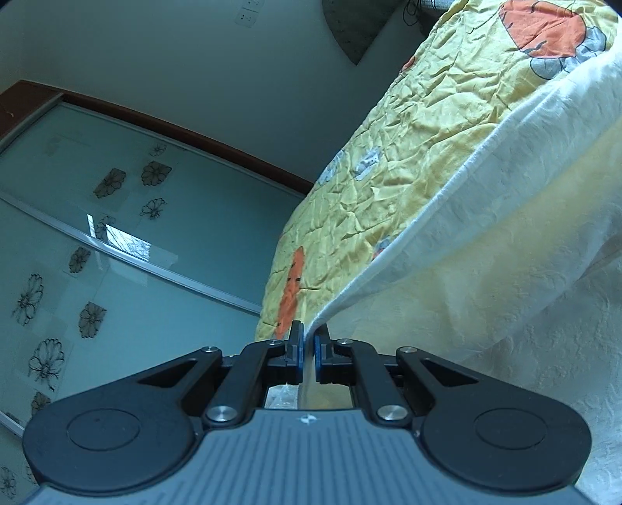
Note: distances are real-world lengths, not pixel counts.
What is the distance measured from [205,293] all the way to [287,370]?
3.211 feet

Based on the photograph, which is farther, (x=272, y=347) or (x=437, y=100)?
(x=437, y=100)

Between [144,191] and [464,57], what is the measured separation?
1276mm

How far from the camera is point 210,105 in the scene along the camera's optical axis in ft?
4.14

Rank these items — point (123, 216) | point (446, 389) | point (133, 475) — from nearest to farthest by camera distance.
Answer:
1. point (133, 475)
2. point (446, 389)
3. point (123, 216)

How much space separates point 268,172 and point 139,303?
0.97 metres

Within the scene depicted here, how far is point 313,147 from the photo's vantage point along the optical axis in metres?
1.40

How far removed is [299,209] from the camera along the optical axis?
2.480ft

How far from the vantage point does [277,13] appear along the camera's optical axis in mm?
879

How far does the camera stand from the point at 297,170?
152.5 cm

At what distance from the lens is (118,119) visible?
4.143ft

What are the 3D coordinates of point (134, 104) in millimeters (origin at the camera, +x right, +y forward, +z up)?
(-987, 1246, 891)

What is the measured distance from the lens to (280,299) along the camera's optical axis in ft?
1.95

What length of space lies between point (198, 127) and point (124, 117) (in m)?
0.49

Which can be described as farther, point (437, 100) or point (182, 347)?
point (182, 347)

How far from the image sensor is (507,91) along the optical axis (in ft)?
0.62

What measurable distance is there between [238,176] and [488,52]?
4.453ft

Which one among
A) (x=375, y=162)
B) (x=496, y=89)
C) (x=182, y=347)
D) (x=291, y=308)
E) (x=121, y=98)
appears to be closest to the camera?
(x=496, y=89)

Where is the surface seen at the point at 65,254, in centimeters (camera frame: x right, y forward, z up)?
(-90.3, 79.8, 2.9)

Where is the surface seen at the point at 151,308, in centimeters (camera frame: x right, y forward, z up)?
(-53.8, 88.2, -15.6)

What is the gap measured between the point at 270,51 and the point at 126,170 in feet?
2.81

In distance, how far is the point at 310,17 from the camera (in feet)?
2.88

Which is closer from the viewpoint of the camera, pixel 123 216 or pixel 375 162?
pixel 375 162
